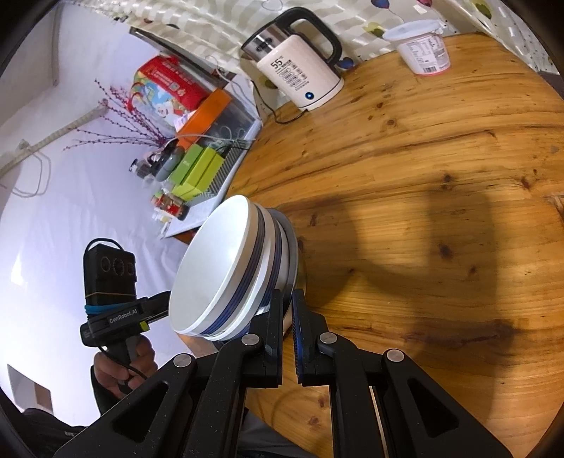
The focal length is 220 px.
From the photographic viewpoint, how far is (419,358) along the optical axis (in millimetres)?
122

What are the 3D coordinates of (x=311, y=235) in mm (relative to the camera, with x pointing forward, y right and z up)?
(271, 38, 4)

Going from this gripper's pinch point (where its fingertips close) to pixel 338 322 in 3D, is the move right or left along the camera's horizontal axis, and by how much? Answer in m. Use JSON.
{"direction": "right", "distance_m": 0.053}

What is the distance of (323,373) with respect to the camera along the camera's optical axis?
0.206 ft

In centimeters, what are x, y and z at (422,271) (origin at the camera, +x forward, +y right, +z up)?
(15.4, 11.8, -2.7)

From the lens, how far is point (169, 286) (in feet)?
3.811

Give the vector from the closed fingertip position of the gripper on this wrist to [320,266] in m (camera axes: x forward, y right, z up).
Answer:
(0.110, 0.042, 0.006)

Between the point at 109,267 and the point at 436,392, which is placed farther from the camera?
the point at 109,267

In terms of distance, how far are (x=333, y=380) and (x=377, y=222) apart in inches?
7.09

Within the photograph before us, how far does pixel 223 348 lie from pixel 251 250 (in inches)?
2.25

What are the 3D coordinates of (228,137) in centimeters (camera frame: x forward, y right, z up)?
(73.6, -19.8, 38.4)

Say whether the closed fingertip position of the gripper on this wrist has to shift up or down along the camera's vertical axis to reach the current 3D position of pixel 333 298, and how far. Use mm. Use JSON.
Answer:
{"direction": "down", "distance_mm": 23}

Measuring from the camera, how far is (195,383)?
2.29 inches

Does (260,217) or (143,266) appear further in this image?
(143,266)

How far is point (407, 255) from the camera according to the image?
0.558 ft

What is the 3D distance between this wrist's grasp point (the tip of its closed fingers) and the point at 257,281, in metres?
0.023

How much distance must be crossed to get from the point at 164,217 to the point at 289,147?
93.6 cm

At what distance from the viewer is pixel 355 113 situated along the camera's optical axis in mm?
325

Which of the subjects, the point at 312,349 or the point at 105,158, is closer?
the point at 312,349

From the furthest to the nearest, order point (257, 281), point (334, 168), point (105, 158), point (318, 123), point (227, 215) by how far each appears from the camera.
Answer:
point (105, 158), point (318, 123), point (334, 168), point (227, 215), point (257, 281)

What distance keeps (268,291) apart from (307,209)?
7.80 inches

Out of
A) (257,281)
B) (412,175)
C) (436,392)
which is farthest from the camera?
(412,175)

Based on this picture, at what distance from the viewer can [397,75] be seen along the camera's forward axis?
28.7 cm

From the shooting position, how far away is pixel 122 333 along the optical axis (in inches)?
6.48

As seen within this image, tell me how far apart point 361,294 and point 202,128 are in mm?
744

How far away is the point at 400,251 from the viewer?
0.580 ft
